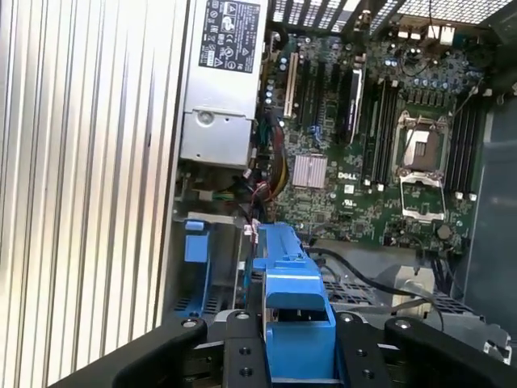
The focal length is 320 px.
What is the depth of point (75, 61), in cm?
45.6
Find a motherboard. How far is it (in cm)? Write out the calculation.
Position in the image: (392, 181)
Endpoints: (361, 242), (379, 42)
Size in pixels = sqrt((379 - 361)^2 + (242 - 42)^2) = 201 px
Physical size ≈ 28.7 cm
Depth = focal length * physical size / size in pixels = 320 * 28.7 / 201 = 45.7 cm
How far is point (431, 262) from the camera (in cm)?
48.2
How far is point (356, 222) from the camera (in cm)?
46.4
